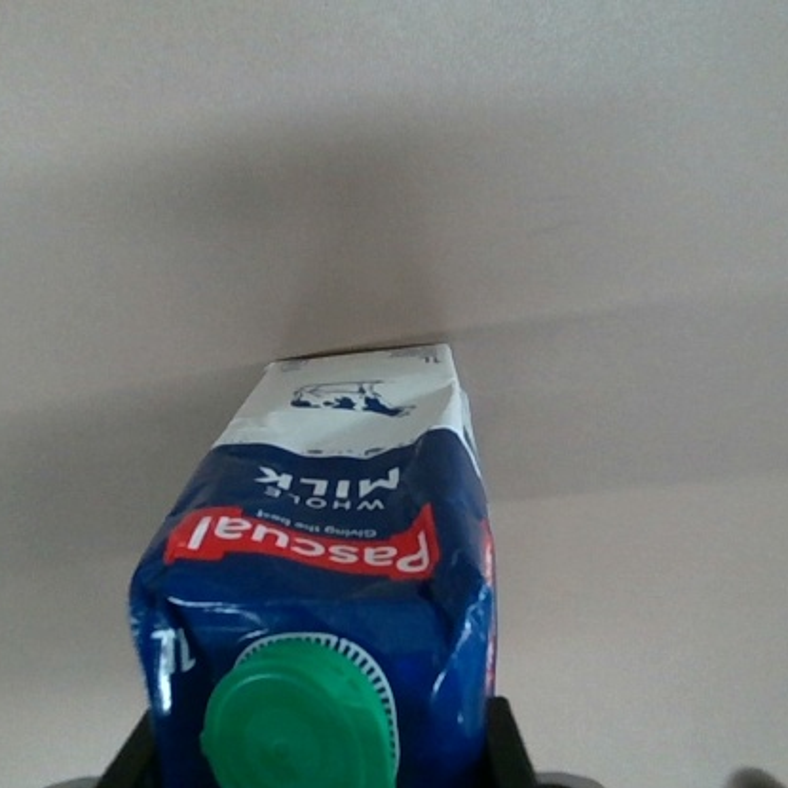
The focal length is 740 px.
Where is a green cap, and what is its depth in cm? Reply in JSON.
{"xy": [300, 749], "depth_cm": 12.4}
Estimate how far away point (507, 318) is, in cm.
28.4
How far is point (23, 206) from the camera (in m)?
0.276
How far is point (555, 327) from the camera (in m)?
0.284
